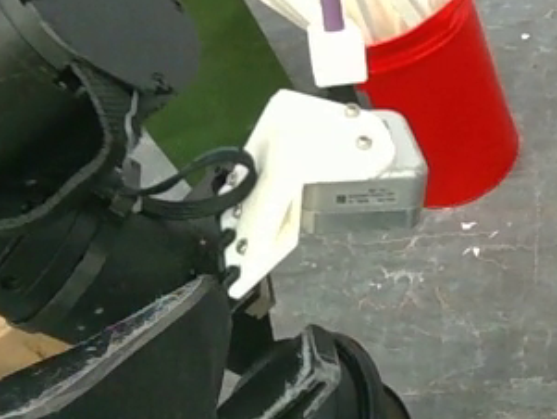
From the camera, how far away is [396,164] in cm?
25.8

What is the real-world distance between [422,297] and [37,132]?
0.36 meters

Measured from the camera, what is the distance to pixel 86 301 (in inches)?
10.66

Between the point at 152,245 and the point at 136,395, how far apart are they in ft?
0.55

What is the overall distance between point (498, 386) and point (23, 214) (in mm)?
318

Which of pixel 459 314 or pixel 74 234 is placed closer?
pixel 74 234

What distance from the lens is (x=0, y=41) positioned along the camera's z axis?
0.21 metres

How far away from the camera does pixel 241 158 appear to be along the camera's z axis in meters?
0.28

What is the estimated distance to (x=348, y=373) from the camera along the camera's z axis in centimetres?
35.6

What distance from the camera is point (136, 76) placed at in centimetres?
21.3

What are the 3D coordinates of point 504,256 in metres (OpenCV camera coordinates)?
(0.152, 0.032, 0.524)

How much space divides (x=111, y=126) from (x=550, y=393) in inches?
13.17

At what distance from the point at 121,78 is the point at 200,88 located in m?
0.41

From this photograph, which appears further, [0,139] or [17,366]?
[17,366]

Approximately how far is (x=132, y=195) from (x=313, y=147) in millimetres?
62

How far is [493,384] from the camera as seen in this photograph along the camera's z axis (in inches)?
18.47

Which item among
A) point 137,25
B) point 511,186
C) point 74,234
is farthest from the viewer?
point 511,186

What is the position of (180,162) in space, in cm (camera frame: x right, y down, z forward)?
(-7.1, -3.7, 65.2)

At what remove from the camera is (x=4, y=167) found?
0.23 metres

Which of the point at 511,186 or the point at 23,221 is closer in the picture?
the point at 23,221

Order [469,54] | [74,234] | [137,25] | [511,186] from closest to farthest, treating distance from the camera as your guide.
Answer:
[137,25] → [74,234] → [469,54] → [511,186]

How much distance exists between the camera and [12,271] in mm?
262

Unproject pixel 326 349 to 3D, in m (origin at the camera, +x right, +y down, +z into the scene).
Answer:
(0.016, 0.045, 0.260)
